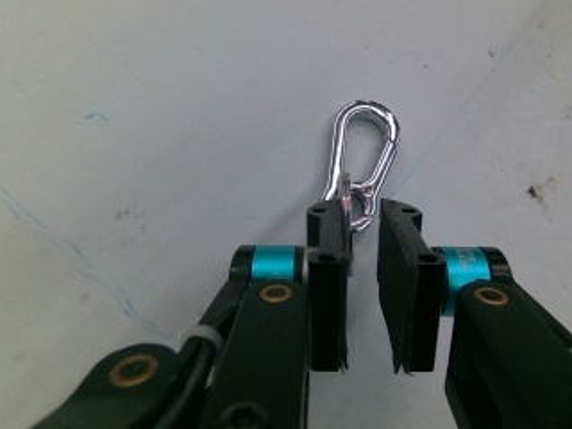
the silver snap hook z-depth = 13 cm
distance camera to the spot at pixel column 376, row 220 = 12 cm
